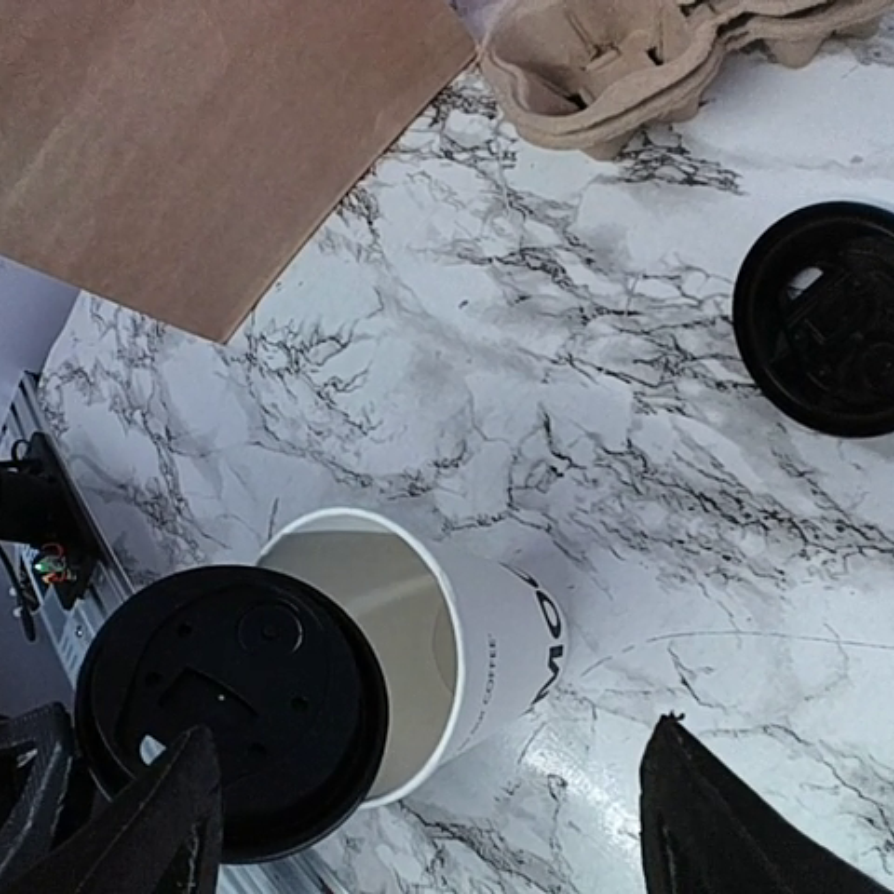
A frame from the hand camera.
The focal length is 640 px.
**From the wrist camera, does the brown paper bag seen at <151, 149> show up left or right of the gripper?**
left

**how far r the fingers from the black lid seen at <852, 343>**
213 mm

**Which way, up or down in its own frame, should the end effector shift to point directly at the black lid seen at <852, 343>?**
up

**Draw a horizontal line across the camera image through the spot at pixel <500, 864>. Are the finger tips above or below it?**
above

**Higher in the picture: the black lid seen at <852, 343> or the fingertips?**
the black lid seen at <852, 343>

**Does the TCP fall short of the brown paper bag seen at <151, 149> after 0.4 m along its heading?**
no

